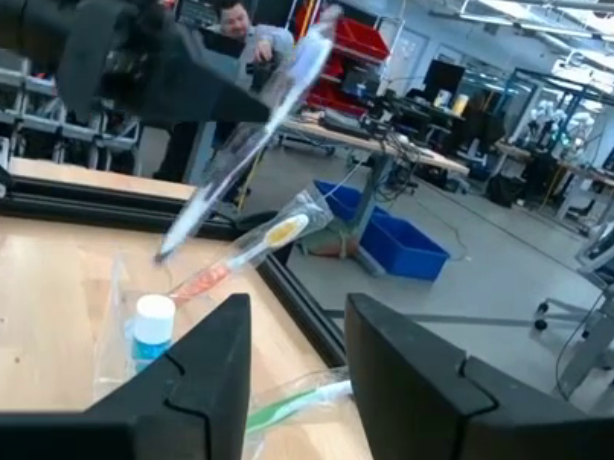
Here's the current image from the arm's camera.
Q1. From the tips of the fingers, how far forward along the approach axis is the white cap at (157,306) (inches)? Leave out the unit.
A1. 6.0

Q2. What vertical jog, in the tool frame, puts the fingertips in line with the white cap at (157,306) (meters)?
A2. down by 0.086

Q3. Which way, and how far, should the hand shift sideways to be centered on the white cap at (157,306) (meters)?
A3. left by 0.063

